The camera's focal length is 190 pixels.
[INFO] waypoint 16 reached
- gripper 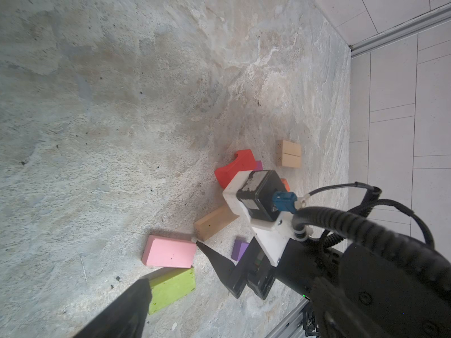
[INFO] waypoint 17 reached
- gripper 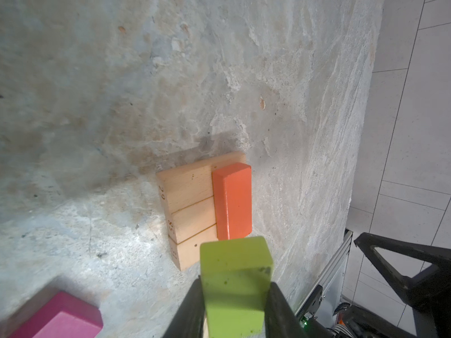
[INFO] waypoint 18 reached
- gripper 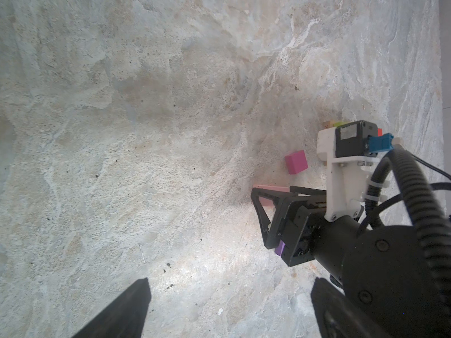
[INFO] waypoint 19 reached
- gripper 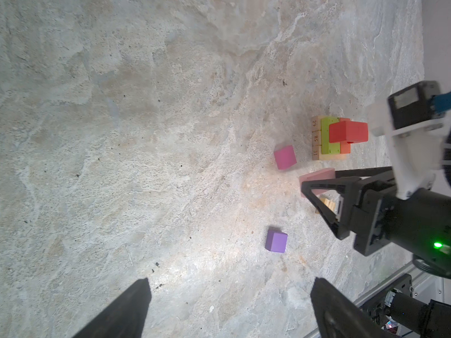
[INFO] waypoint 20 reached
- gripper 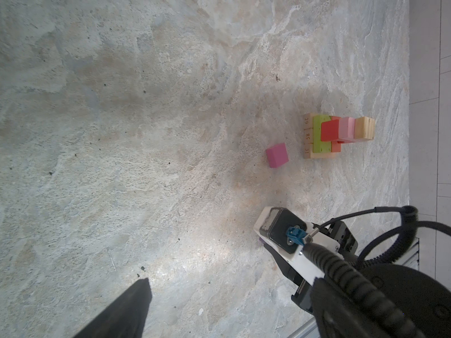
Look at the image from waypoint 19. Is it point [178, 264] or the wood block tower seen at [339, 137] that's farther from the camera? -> wood block tower seen at [339, 137]
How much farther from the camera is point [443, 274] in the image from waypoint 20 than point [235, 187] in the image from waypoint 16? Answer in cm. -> 39.4
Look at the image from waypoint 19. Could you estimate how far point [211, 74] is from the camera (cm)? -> 27.2
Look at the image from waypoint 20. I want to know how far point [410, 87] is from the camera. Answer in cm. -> 59.4
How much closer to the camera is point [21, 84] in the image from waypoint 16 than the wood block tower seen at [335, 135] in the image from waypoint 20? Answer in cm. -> 13.8
